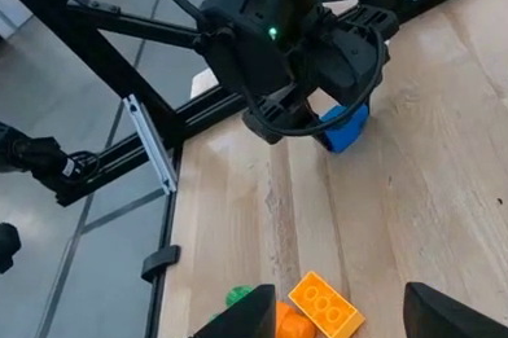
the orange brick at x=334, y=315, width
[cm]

About 3.1 centimeters across.

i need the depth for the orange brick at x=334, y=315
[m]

Estimated at 0.352 meters.

